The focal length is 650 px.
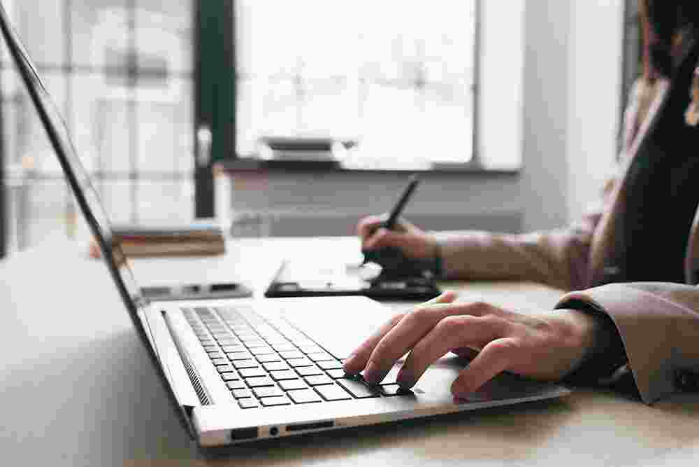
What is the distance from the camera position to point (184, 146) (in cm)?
277

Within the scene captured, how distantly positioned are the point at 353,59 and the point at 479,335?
2.59 metres

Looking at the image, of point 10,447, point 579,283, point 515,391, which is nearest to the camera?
point 10,447

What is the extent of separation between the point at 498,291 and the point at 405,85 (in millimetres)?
2167

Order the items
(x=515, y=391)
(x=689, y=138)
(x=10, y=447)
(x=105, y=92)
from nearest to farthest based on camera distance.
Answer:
1. (x=10, y=447)
2. (x=515, y=391)
3. (x=689, y=138)
4. (x=105, y=92)

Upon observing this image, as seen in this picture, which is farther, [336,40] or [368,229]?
[336,40]

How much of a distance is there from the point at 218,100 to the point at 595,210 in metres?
1.83

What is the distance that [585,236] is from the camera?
121cm

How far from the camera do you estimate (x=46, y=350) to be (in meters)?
0.58

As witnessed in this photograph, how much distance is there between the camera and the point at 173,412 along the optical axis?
41cm

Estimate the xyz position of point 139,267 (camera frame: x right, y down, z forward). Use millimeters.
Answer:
(-366, 60, 1139)

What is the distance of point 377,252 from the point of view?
3.52ft

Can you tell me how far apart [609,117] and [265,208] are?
1.45 m

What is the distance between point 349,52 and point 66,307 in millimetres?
2312

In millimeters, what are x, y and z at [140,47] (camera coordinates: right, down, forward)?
(-872, -774, 2725)

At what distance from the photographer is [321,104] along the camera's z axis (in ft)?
9.47

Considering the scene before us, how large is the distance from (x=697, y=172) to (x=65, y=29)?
2.50m

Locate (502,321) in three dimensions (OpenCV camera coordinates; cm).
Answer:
(11, 6, 46)

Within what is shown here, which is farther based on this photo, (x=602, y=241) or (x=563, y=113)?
(x=563, y=113)

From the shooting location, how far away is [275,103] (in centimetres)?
282

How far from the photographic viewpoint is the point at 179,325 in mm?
601

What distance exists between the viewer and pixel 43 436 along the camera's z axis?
0.37 m
